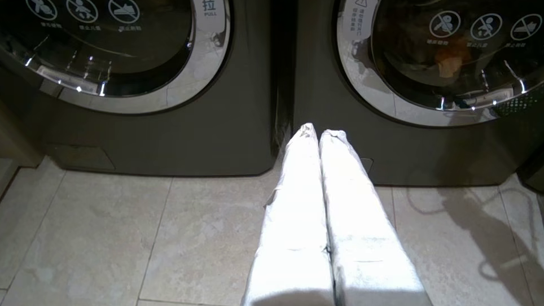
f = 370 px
Is the spot at pixel column 42, row 280 nearer to the point the photo was taken from than the clothes @ column 448, row 64?
no

Depth-wise, which is further back, the spot at pixel column 227, row 48 or the spot at pixel column 170, row 283?
the spot at pixel column 170, row 283

The spot at pixel column 121, row 130 is less than 49 cm from camera, true?
no

Compute the depth of the spot at pixel column 390, row 136 in camera coordinates.
~89.6 cm

What's the camera's distance to the spot at pixel column 298, row 113?
~88.5 cm

Length of the straight line joining the clothes @ column 448, row 64 and the spot at pixel column 42, row 280?
~108.9 cm

